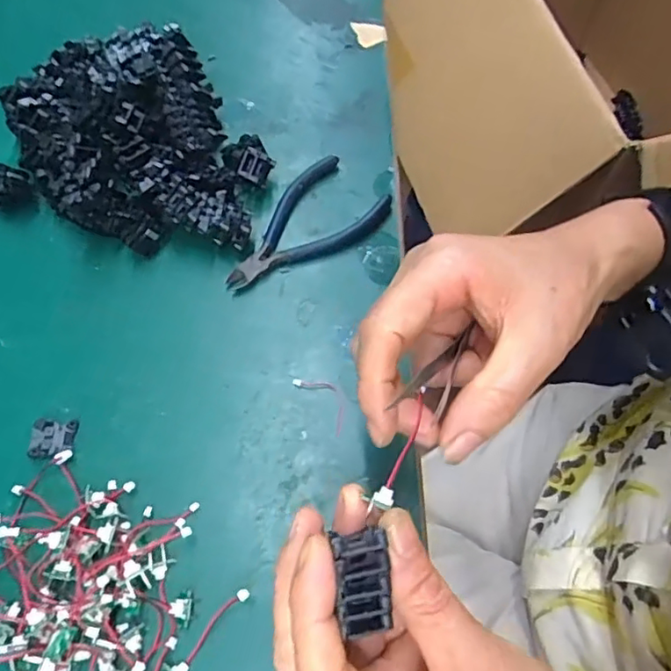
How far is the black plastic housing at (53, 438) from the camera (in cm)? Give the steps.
Edges: (30, 438), (75, 438)
True span across the line of sight ≈ 2.5 cm
Span in pixels = 75 - 30 = 45 px
Focal length ≈ 570 px
Distance from the camera = focal length * true span / span in pixels = 570 * 2.5 / 45 = 31.7 cm
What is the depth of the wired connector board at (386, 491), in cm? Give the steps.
Edges: (425, 390), (365, 520)
True span across the line of sight ≈ 5.8 cm
Span in pixels = sqrt((425 - 365)^2 + (520 - 390)^2) = 143 px
Distance from the camera = focal length * true span / span in pixels = 570 * 5.8 / 143 = 23.1 cm
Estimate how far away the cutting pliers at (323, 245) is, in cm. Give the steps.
Edges: (338, 168), (226, 281)
True span across the line of sight ≈ 10.4 cm
Span in pixels = sqrt((338 - 226)^2 + (281 - 168)^2) = 159 px
Distance from the camera = focal length * true span / span in pixels = 570 * 10.4 / 159 = 37.3 cm
